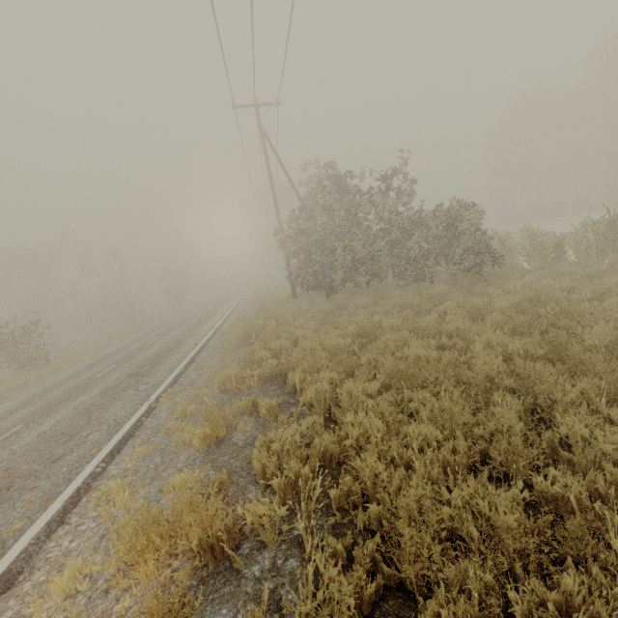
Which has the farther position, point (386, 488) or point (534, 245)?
point (534, 245)

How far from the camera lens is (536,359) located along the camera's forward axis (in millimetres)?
5316

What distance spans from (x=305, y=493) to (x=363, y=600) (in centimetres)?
117

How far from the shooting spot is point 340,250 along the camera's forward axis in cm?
1428

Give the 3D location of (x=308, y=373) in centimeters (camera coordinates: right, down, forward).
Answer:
(-1, 138, 666)

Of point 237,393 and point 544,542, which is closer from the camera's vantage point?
point 544,542

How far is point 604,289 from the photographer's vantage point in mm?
7246

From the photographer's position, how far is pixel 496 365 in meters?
4.78

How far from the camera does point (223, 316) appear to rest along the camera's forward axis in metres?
21.1

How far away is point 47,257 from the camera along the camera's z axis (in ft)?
90.0

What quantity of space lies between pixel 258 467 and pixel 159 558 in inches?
51.1

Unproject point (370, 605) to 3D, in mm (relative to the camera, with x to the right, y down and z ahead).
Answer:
(486, 2352, 2447)

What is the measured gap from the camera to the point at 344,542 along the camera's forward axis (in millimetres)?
2949

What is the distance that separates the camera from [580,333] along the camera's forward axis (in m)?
5.36

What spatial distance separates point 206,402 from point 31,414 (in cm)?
599

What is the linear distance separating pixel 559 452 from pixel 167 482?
511 centimetres

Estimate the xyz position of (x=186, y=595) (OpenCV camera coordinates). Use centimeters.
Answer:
(-108, 254, 274)

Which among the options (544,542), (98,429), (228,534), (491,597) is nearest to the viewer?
(491,597)

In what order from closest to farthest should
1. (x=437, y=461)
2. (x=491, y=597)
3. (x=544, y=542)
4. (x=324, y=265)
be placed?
(x=491, y=597), (x=544, y=542), (x=437, y=461), (x=324, y=265)

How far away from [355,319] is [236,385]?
5153mm

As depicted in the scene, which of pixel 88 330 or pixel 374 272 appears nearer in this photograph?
pixel 374 272
